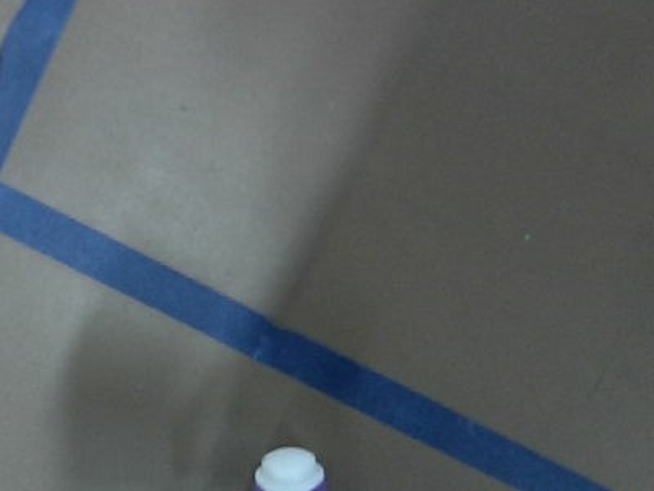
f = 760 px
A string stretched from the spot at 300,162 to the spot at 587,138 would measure 60 millimeters.
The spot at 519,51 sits 159 millimeters from the camera.
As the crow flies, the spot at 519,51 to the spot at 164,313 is 91 millimeters.
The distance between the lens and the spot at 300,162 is 159 millimeters.
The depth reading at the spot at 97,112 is 154 millimeters.
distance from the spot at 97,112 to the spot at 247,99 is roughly 31 millimeters
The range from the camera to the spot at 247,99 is 156 millimeters.
